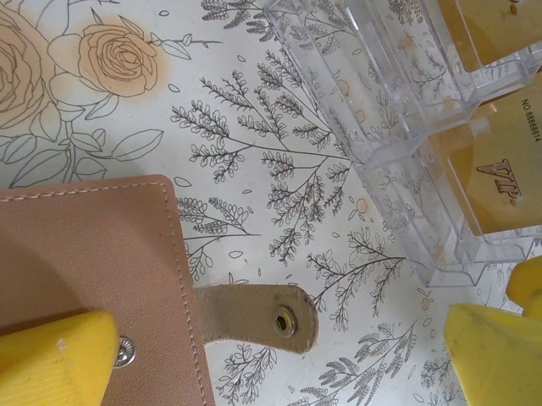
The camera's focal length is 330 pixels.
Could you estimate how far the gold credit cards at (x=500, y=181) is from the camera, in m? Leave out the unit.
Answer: 0.189
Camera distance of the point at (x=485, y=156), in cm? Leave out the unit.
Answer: 18.5
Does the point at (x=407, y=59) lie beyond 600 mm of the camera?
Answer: No
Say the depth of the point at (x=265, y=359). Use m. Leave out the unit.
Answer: 0.143
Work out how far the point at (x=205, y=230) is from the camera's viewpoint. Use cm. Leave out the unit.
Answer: 13.1
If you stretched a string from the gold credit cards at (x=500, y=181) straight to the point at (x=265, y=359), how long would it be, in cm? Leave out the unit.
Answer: 16.4
